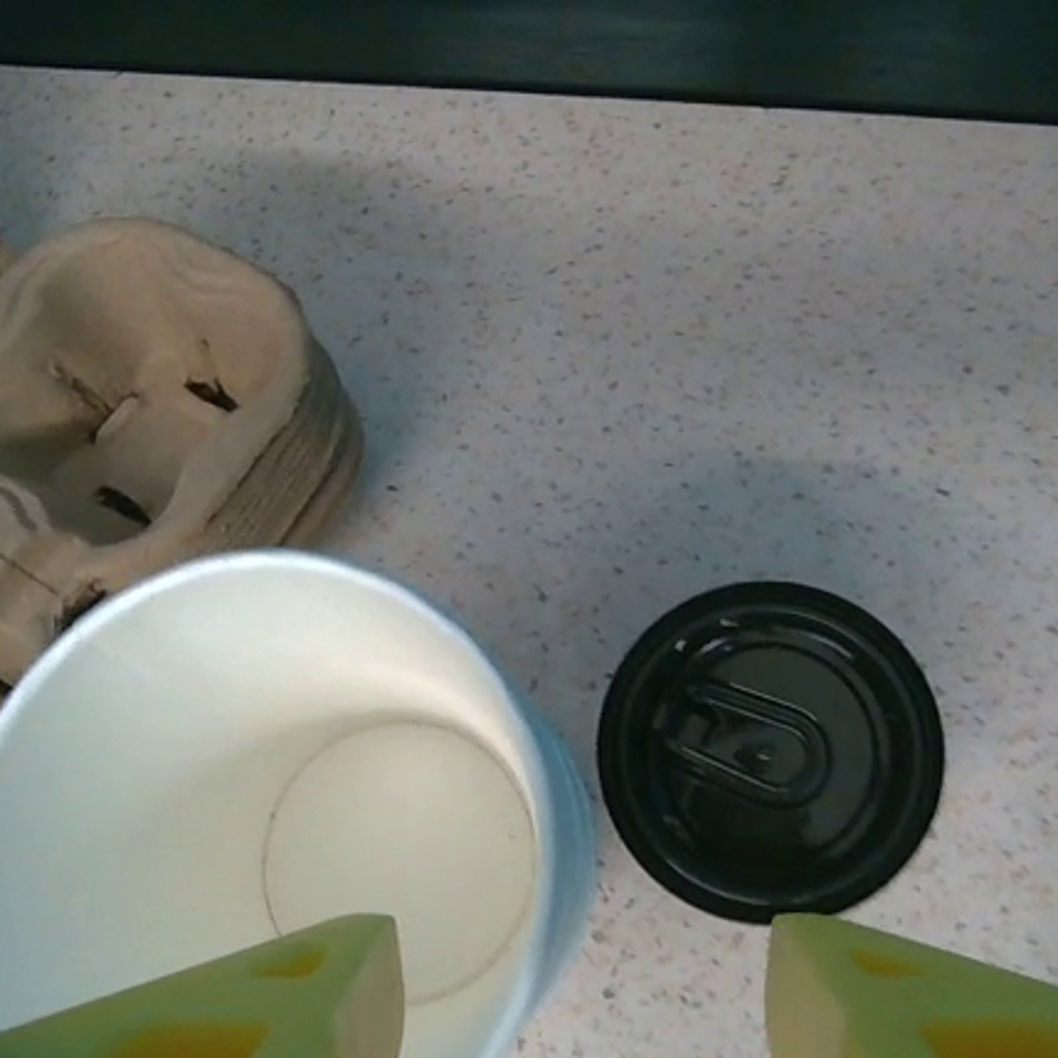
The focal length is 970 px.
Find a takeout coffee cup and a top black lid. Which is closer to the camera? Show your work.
Takeout coffee cup: at (250, 770), depth ≈ 19.8 cm
Top black lid: at (770, 728), depth ≈ 27.1 cm
Compare the depths: 19.8 < 27.1
Answer: takeout coffee cup
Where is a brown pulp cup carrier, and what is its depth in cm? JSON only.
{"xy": [134, 413], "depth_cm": 30.8}
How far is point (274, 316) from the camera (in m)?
0.271
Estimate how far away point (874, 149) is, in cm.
38.1
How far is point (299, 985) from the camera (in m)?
0.075
